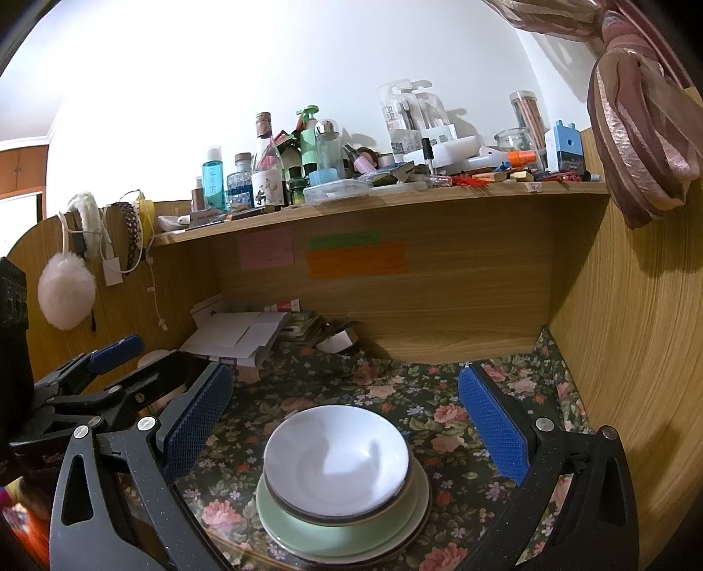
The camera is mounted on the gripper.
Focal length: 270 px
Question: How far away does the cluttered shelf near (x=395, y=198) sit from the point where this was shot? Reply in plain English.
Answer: 289 millimetres or so.

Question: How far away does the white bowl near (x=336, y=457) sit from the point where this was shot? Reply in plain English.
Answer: 271 millimetres or so.

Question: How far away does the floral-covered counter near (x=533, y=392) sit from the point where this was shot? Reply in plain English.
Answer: 371 millimetres or so.

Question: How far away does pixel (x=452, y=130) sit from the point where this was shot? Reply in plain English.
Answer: 381 millimetres or so.

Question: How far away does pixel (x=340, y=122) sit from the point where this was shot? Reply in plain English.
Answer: 491 millimetres or so.

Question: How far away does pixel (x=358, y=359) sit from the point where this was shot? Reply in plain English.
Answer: 516 millimetres or so.

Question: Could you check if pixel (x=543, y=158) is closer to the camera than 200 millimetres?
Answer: no

